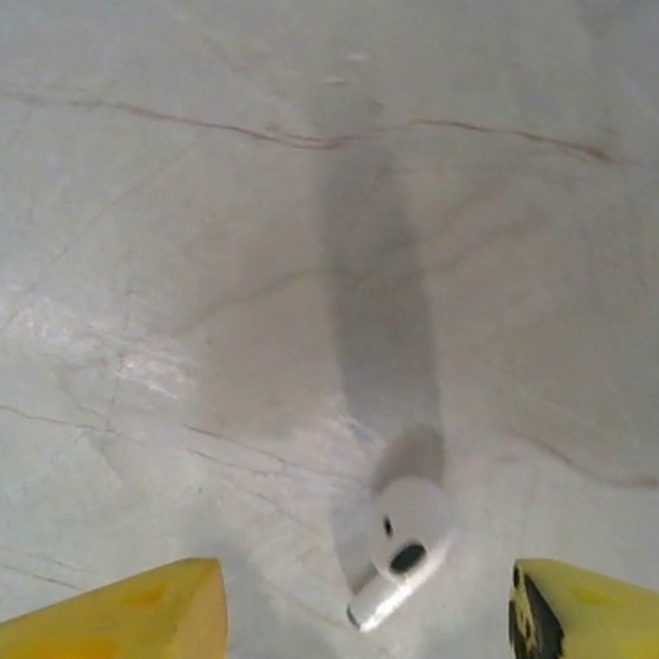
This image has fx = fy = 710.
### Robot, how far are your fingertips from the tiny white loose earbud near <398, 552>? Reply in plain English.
2.2 cm away.

